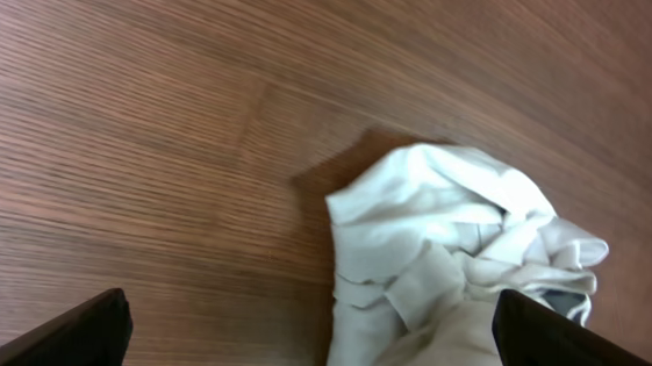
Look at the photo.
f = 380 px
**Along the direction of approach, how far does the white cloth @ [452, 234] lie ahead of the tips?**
Around 118 millimetres.

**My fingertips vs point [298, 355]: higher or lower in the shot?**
Higher.

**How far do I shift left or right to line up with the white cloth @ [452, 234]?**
83 millimetres right.

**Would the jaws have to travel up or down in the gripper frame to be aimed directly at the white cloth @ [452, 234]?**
Down.

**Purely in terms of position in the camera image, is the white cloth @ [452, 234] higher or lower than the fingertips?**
Higher.

